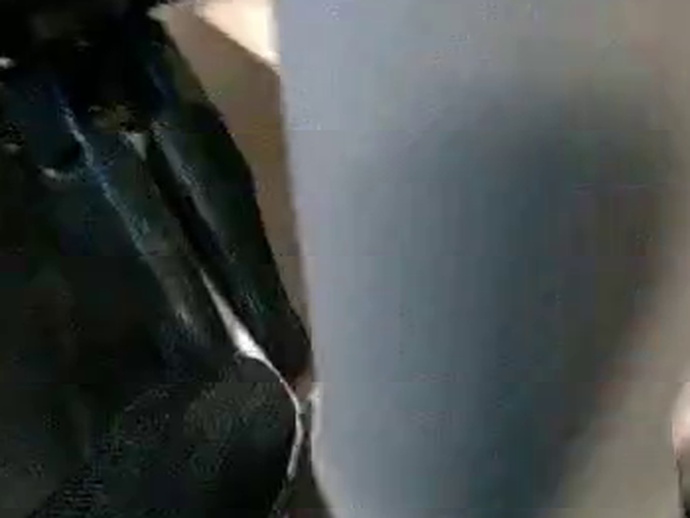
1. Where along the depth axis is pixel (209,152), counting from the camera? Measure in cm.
Depth: 14.0cm.
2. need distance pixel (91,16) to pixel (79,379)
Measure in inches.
3.2in or so.
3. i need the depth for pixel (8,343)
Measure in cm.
The depth is 19.3cm.
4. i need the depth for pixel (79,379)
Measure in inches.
The depth is 7.2in.
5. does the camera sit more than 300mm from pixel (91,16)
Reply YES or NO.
NO.
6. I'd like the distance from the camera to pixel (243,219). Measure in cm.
13.8cm from the camera.
